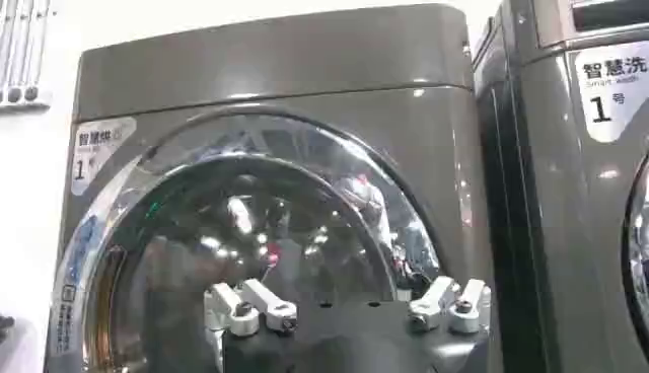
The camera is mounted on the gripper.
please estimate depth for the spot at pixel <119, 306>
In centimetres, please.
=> 50.3 cm
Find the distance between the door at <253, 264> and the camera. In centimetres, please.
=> 49.8 cm
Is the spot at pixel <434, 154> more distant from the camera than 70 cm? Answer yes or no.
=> No
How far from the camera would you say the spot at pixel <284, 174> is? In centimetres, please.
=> 48.0 cm
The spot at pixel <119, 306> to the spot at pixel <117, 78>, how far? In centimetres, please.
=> 37.1 cm
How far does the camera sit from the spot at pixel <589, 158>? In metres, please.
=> 0.442 m
